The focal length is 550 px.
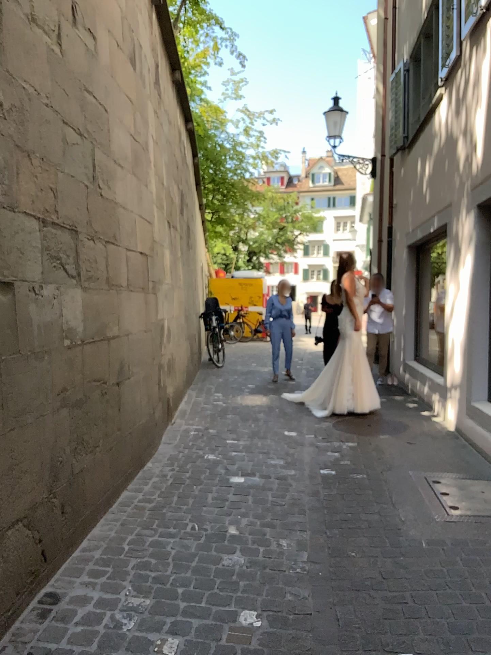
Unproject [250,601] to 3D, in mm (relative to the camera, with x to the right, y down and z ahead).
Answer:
(22, 1166, 2352)

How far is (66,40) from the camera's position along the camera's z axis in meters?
2.92

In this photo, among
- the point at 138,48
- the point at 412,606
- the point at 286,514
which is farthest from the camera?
the point at 138,48

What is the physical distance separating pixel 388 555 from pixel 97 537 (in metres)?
1.50

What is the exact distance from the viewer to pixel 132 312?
13.0 feet

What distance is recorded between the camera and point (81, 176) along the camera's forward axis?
3040mm

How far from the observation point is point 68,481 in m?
2.71

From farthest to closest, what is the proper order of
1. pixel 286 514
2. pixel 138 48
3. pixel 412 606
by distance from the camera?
pixel 138 48, pixel 286 514, pixel 412 606

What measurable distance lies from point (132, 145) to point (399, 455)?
125 inches

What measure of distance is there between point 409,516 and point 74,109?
295cm

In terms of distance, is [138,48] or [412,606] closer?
[412,606]

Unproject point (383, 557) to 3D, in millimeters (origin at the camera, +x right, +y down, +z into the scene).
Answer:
(683, 1138, 2726)

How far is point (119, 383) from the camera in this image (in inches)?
143

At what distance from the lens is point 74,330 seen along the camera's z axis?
286 centimetres

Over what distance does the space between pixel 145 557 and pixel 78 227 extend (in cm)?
173

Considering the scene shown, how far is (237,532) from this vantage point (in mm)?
2990

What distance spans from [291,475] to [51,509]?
189 centimetres

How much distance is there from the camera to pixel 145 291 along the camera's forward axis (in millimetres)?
4341

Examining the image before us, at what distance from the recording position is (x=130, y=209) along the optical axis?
157 inches

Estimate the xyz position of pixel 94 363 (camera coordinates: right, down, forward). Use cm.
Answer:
(-86, 20, 314)

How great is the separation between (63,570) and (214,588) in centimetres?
71

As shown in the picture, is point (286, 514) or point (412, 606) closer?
point (412, 606)
